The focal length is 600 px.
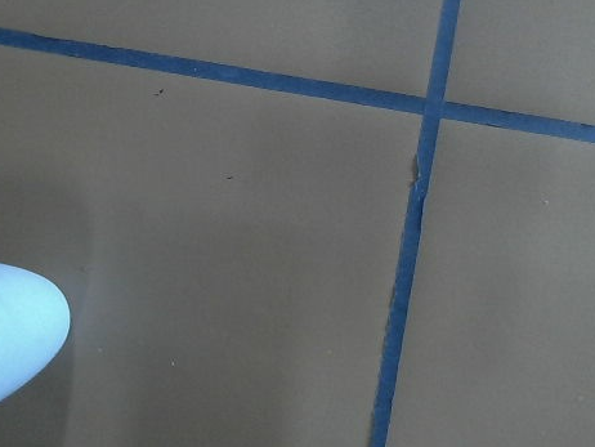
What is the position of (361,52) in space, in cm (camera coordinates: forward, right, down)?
(34.5, 3.7, -10.0)

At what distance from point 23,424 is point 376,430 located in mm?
204

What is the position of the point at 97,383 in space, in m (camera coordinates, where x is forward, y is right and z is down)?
(0.354, -0.115, 0.092)

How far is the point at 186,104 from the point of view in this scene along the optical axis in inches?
13.86

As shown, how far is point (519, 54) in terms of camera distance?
33.8cm

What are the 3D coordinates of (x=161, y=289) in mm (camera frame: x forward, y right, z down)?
(352, -78, 38)

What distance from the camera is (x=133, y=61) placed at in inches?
13.94

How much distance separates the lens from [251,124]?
349 mm

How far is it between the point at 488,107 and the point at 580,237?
92 mm

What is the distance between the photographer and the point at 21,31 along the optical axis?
1.181ft

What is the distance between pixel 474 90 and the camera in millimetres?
340

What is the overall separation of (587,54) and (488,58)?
0.190 feet

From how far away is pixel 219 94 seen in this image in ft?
1.15

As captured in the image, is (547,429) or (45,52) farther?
(45,52)

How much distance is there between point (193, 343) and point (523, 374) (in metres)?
0.19

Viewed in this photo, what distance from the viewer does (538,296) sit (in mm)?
336

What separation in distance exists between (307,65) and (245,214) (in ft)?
0.31

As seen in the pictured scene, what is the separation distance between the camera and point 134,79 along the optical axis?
0.35 m

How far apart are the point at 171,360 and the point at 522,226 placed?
0.22m
